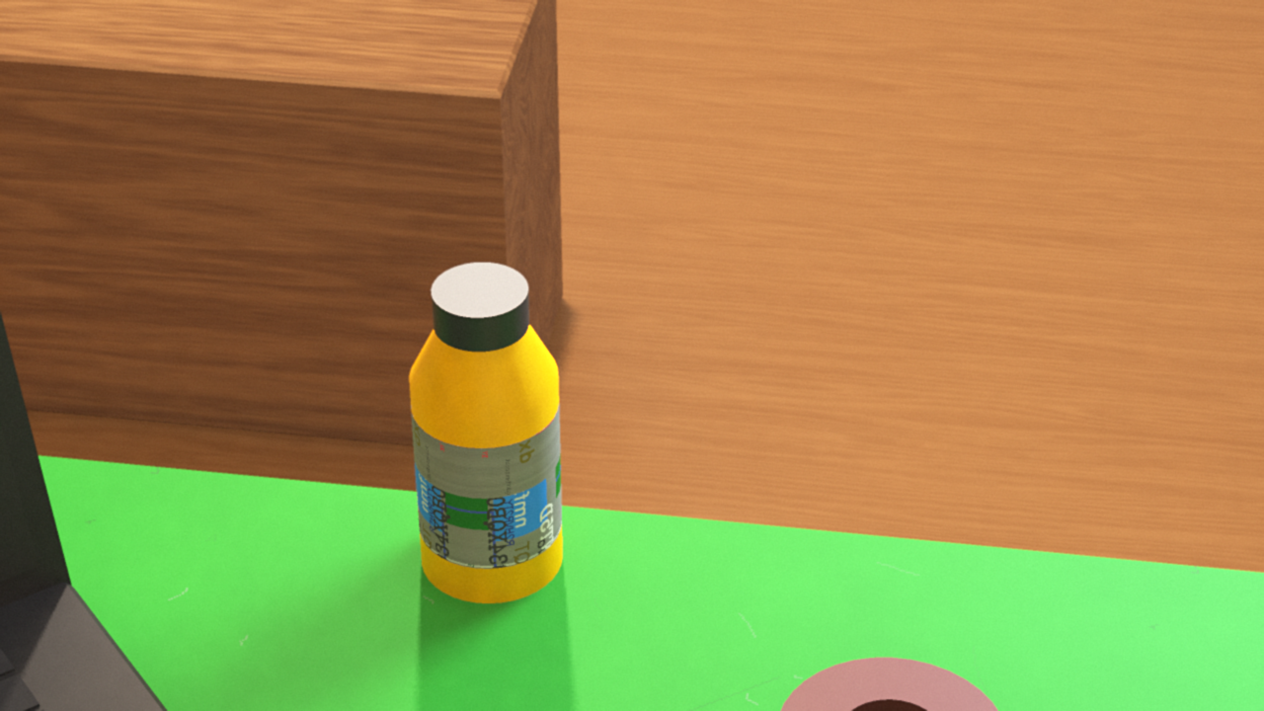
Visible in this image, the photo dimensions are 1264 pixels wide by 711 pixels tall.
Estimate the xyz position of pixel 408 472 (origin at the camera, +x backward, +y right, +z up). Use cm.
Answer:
(-233.1, -20.3, -10.6)

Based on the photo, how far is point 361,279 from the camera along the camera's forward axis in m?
2.256

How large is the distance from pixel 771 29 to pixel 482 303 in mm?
2256

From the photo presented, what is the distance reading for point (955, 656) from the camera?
81.5 cm

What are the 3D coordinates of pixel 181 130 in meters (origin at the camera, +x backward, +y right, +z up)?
(-2.193, -0.386, 0.192)

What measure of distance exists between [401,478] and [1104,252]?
783 mm

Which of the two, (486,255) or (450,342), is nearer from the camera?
(450,342)

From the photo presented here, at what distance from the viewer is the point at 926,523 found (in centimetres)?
227.0

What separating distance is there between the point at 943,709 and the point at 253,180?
152.5cm

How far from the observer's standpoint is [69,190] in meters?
2.247

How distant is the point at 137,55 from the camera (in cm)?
217.7

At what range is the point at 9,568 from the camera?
0.815m

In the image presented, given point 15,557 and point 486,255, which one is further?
point 486,255

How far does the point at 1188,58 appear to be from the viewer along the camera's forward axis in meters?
2.942

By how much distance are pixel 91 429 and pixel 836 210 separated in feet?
2.650

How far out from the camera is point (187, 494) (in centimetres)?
88.2
